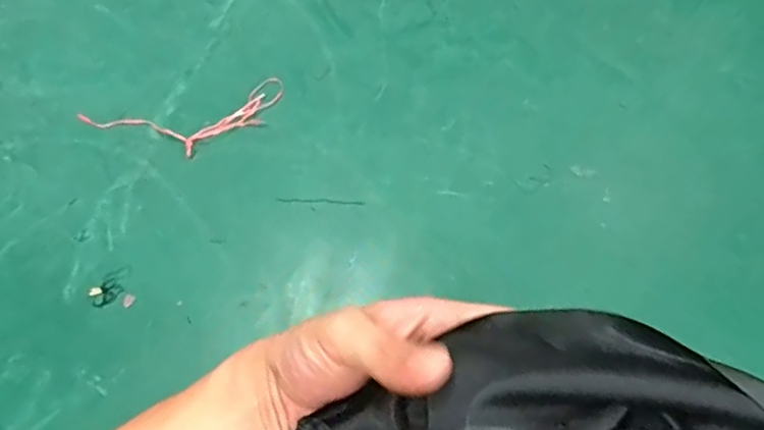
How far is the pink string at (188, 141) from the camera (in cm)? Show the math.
Endpoints: (81, 121), (282, 83)
Physical size ≈ 36.7 cm
Size in the image = √((282 - 81)² + (121 - 83)²) = 205 px
Focal length ≈ 650 px
Distance = focal length · physical size / size in the image = 650 · 36.7 / 205 = 116.4 cm
